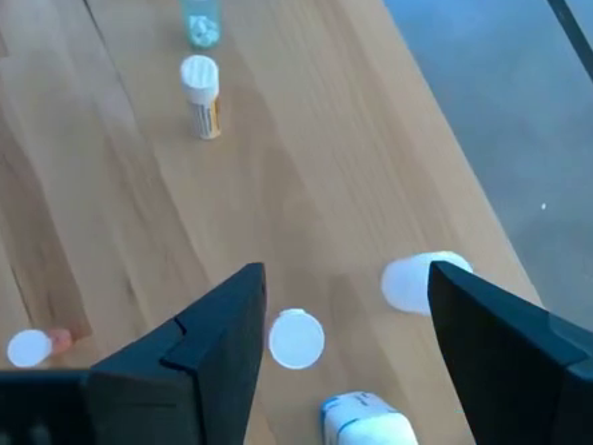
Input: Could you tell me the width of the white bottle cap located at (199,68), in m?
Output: 0.017 m
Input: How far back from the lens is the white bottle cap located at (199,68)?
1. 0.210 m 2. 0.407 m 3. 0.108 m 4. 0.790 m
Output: 1
